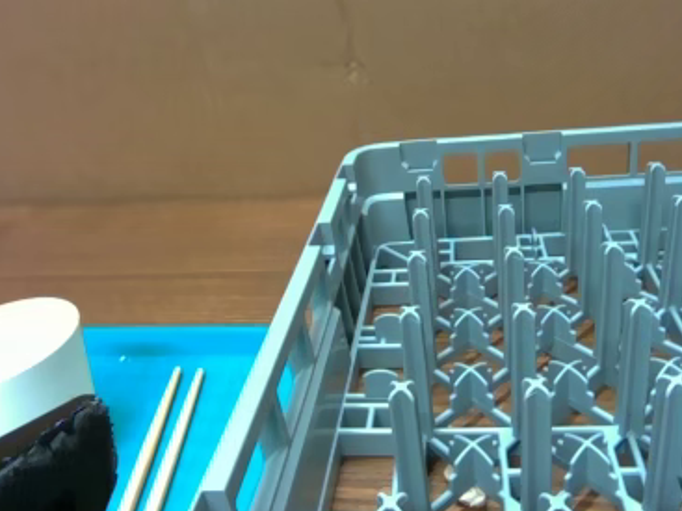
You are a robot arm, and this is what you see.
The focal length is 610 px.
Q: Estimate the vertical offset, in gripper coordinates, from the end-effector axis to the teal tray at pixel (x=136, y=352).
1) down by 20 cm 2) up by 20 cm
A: 1
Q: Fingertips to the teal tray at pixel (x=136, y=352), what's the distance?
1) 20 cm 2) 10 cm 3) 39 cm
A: 3
